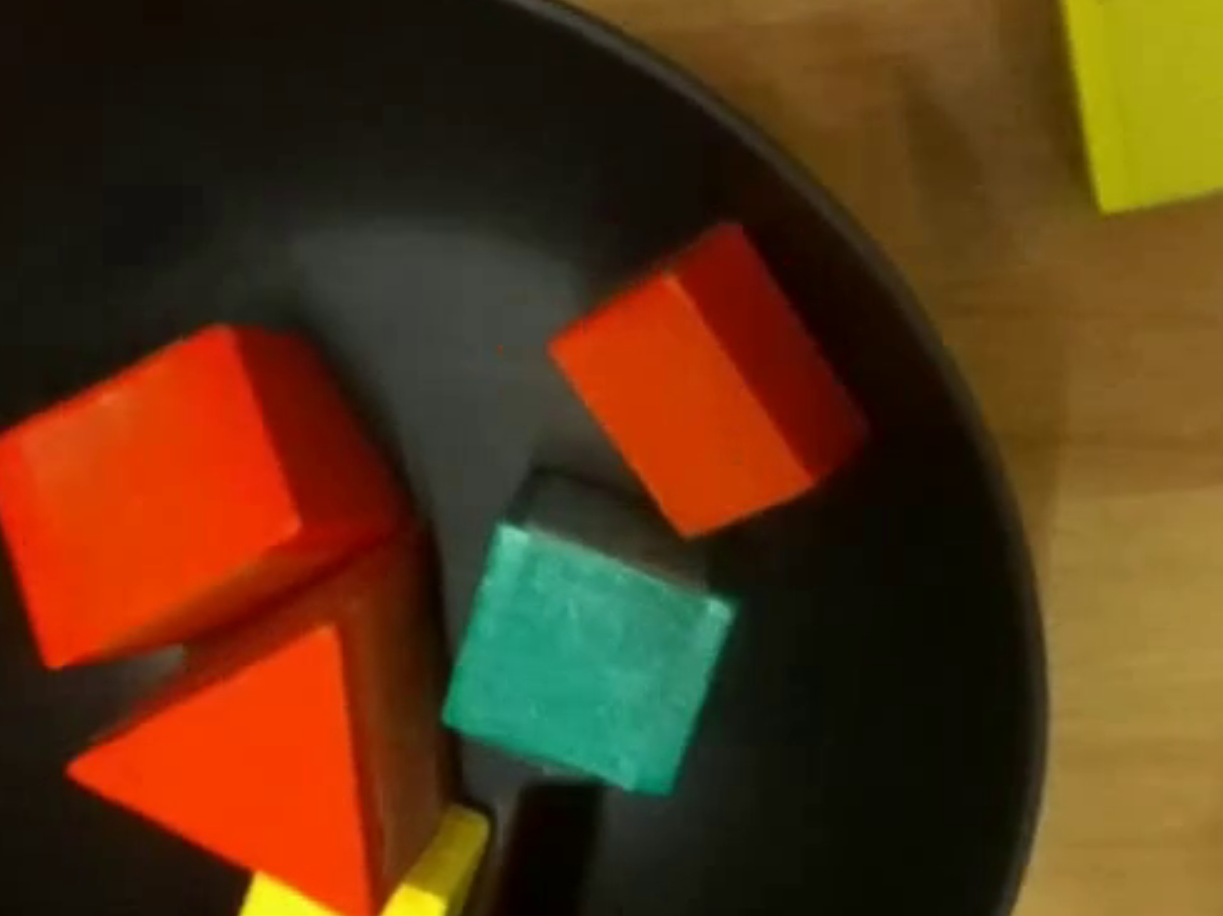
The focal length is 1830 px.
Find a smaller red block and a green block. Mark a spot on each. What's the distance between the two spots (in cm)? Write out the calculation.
Smaller red block: pixel (716, 384), depth ≈ 22.6 cm
Green block: pixel (591, 659), depth ≈ 24.7 cm
Offset in the image plane ≈ 3.8 cm
Depth offset = 24.7 − 22.6 = 2.1 cm
Straight-line distance = √(offset in the image plane² + depth offset²) = √(3.8² + 2.1²) = 4.3 cm
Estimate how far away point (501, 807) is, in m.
0.283
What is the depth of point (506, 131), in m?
0.235
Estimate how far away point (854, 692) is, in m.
0.258
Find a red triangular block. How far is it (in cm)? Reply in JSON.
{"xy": [258, 762], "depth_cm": 24.3}
